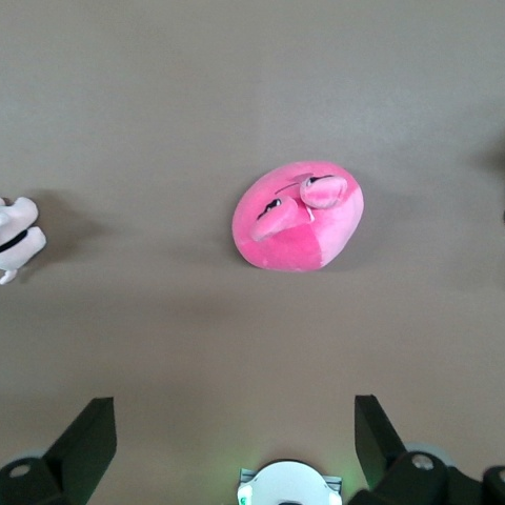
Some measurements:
[INFO] wrist-cam end effector alignment to the toy seen at x=296, y=218: right: 5.4 cm, up: 6.4 cm
[INFO] remaining fingertip advance to the toy seen at x=296, y=218: 33.2 cm
